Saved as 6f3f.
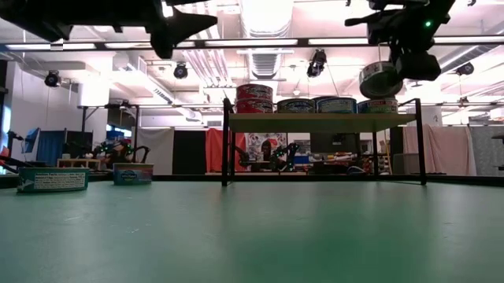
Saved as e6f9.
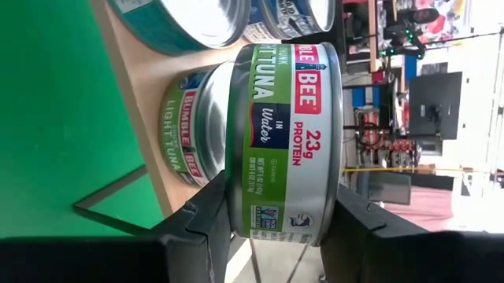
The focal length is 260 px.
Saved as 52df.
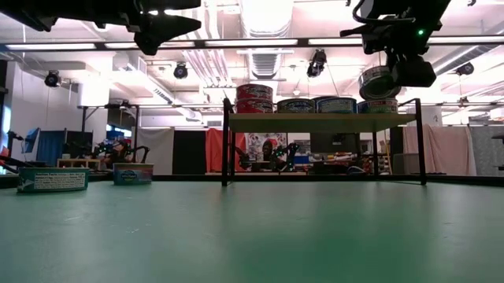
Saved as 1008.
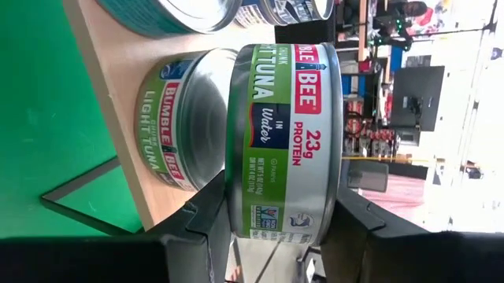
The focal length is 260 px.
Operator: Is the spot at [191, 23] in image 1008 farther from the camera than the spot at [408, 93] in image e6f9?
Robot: no
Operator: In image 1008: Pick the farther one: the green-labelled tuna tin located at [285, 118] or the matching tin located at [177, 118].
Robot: the matching tin
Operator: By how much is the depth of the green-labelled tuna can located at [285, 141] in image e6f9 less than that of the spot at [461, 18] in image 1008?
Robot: 327 cm
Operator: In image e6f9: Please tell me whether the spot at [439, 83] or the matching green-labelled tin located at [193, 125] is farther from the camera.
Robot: the spot at [439, 83]
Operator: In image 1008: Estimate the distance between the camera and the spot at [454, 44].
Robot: 335 cm
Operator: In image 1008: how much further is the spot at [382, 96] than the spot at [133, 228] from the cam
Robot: 233 cm
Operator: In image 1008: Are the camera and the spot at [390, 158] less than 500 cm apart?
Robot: yes
